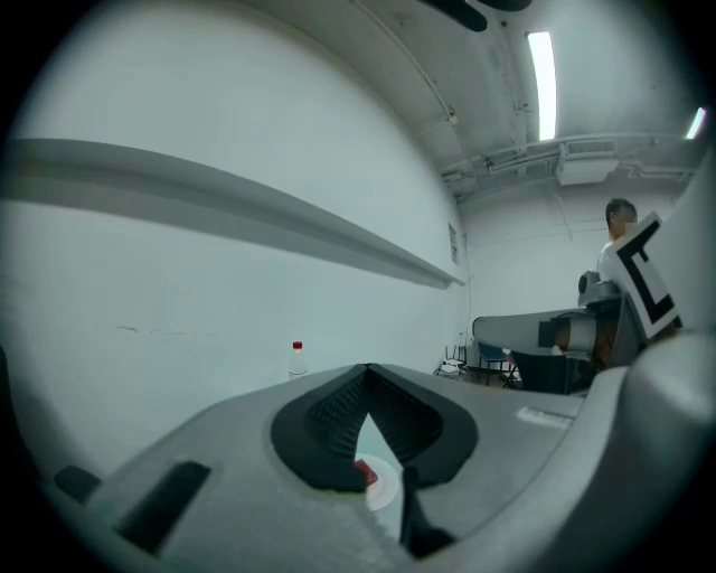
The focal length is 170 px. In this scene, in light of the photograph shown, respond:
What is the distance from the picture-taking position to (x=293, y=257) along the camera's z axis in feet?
2.370

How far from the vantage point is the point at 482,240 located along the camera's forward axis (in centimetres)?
247.9

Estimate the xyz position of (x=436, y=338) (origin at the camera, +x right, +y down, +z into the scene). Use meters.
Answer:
(0.885, 0.624, 1.828)

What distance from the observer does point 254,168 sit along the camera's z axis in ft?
1.484

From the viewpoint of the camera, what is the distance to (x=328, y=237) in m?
0.871

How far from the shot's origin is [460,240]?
2.474 metres

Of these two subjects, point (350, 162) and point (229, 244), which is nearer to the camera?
point (229, 244)

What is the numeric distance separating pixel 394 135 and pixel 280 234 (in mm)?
1398

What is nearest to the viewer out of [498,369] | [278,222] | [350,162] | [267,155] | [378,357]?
[267,155]

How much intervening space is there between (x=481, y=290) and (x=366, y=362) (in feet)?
8.183

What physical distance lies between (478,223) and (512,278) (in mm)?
1111

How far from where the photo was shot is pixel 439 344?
6.172 feet

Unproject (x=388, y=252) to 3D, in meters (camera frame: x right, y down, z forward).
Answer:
(0.200, -0.238, 1.195)

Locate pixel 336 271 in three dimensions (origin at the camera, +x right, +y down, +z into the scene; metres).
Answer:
(-0.132, -0.074, 0.891)

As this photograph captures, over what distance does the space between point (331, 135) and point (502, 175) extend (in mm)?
2803

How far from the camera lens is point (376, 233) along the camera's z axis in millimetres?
902

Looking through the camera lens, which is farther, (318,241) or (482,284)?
(482,284)

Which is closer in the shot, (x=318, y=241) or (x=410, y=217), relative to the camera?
(x=318, y=241)

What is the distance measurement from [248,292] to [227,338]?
0.616 feet

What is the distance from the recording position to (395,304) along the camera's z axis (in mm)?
1259

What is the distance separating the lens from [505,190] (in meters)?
2.154

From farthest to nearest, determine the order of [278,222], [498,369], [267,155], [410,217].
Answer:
[498,369] > [410,217] > [278,222] > [267,155]

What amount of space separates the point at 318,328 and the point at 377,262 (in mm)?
610
